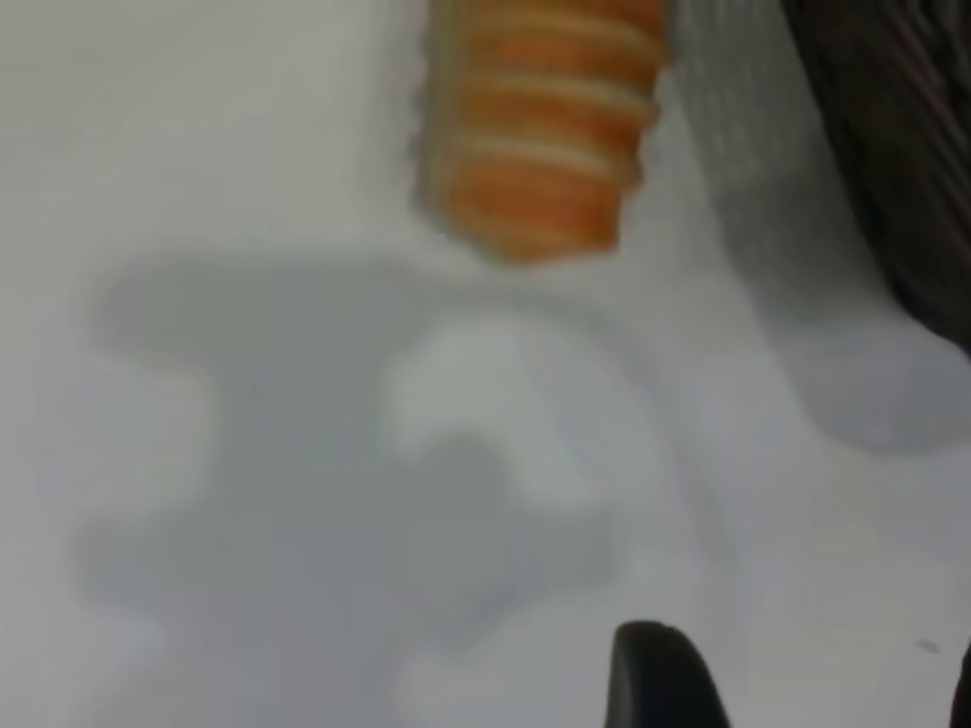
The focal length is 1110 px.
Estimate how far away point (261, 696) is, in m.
0.340
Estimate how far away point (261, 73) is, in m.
0.323
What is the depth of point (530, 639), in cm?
34.5
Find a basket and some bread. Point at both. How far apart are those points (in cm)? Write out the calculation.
Basket: pixel (900, 163), depth ~ 27.8 cm
Bread: pixel (542, 110), depth ~ 29.0 cm
Offset in the image plane ~ 8.8 cm
Depth offset = 29.0 - 27.8 = 1.2 cm
Distance = sqrt(offset in the image plane**2 + depth offset**2) = sqrt(8.8**2 + 1.2**2) = 8.9 cm
